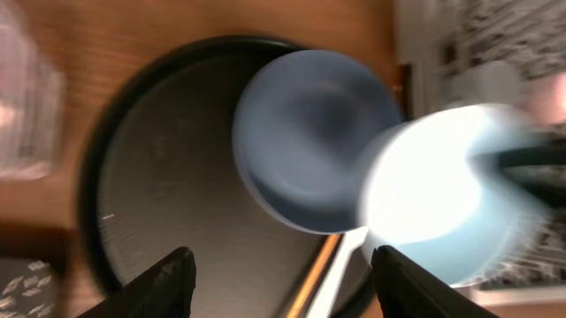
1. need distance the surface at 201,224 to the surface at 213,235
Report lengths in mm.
18 millimetres
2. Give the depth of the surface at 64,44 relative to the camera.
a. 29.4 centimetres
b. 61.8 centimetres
a
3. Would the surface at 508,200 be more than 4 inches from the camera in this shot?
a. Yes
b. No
a
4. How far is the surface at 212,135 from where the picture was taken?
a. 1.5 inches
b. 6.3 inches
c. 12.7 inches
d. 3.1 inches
c
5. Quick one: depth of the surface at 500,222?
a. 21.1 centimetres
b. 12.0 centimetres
a
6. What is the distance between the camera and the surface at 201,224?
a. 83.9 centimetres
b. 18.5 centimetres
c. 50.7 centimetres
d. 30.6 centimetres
d
